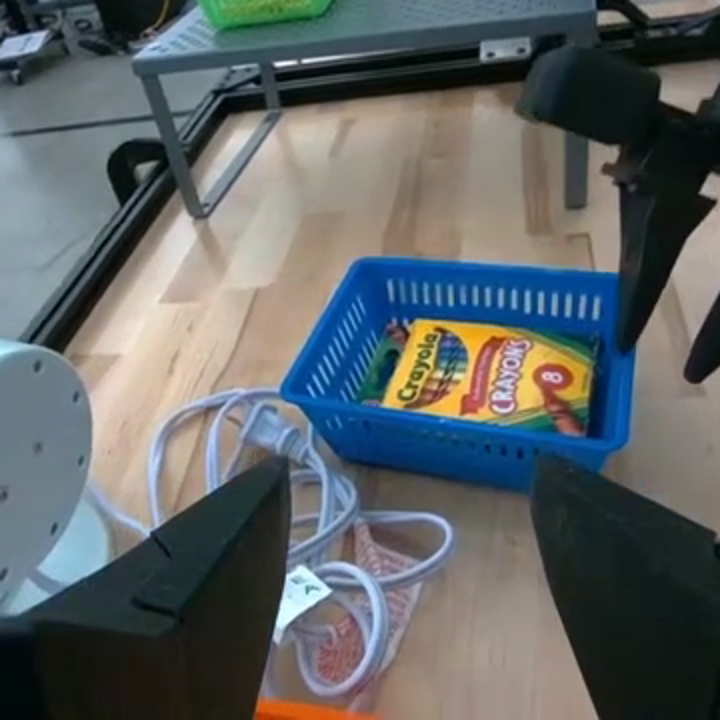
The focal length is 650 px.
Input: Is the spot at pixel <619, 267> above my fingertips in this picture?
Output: yes
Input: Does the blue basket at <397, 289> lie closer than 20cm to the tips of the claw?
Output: no
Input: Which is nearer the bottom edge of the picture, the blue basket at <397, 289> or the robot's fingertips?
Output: the robot's fingertips
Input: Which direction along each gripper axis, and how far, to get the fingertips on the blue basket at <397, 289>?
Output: right 1.2cm / down 2.9cm / forward 26.4cm
